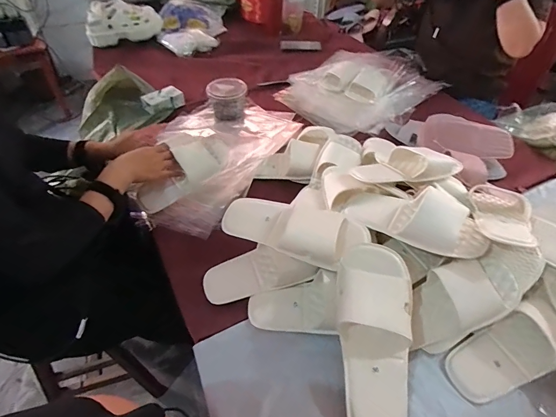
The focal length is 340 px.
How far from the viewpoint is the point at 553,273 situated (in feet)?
1.889

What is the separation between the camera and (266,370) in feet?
1.762

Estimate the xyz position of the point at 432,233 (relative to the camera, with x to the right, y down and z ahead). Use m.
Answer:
(0.254, 0.041, 0.568)

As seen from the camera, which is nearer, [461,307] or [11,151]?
[461,307]

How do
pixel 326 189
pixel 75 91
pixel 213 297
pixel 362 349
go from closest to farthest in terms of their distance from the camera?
pixel 362 349
pixel 213 297
pixel 326 189
pixel 75 91

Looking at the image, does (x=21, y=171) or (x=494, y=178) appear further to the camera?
(x=494, y=178)

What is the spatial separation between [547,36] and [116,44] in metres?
1.564

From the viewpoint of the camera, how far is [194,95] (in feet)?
3.672

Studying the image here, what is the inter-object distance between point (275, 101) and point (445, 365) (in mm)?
869

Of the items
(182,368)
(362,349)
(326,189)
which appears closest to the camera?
(362,349)

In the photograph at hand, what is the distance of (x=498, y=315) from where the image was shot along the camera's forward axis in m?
0.533

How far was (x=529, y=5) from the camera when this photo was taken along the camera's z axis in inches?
38.32

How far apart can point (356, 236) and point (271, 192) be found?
0.289 m

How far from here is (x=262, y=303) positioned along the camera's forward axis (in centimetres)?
60.6

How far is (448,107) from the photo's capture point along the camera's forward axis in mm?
1067

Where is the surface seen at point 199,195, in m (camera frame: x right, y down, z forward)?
(-0.173, -0.028, 0.754)

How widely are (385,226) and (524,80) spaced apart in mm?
1178

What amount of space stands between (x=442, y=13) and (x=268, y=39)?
649 millimetres

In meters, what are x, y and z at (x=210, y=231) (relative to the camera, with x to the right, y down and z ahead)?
(-0.140, 0.048, 0.713)

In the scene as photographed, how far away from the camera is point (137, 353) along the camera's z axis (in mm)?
1166

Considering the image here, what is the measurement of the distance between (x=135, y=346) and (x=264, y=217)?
823 mm

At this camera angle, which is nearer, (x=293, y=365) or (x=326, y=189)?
(x=293, y=365)

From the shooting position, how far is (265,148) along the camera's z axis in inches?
34.14
